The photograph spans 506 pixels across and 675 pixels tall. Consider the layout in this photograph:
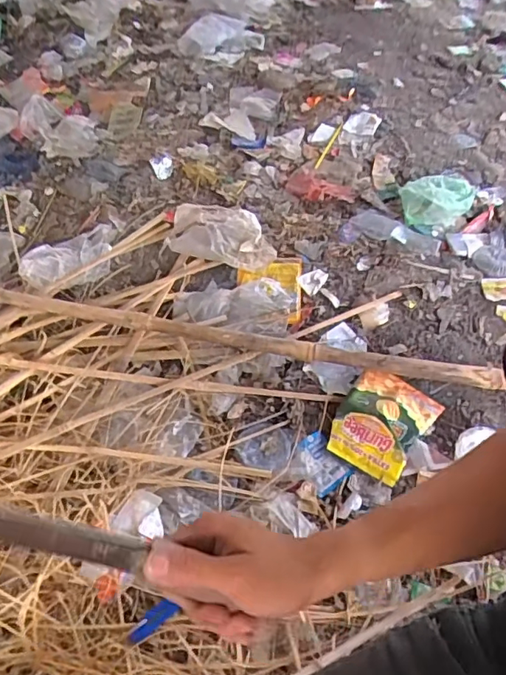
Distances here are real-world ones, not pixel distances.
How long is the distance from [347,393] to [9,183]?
3.094 ft

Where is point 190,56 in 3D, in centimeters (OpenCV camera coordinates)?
(-18.3, -82.2, 154.7)

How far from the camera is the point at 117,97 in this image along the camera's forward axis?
1.432 meters

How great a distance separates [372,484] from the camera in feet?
2.727

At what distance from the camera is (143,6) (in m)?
1.690

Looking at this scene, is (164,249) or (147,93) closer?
(164,249)

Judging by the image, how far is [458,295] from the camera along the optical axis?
1.024 meters

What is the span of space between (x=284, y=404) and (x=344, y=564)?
20.84 inches

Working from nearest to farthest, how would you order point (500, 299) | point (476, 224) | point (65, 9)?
point (500, 299), point (476, 224), point (65, 9)

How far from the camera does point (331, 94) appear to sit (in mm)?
1415

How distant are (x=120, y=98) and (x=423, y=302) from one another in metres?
0.987

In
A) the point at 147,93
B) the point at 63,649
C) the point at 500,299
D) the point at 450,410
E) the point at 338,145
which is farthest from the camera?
the point at 147,93

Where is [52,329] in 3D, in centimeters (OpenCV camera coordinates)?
(-37.5, -1.5, 99.0)

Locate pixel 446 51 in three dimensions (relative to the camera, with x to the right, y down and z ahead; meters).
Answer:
(0.626, -0.924, 1.709)

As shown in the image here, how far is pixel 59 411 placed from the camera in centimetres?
88.3

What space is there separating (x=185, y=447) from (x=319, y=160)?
767 mm

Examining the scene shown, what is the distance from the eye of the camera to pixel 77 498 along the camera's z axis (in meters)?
0.776

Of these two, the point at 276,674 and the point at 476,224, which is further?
the point at 476,224

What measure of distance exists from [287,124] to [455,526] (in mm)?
1197

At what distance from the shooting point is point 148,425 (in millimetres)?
866

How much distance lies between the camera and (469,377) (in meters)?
0.885

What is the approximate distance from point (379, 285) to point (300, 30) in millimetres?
1055

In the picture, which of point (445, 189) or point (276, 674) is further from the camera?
point (445, 189)
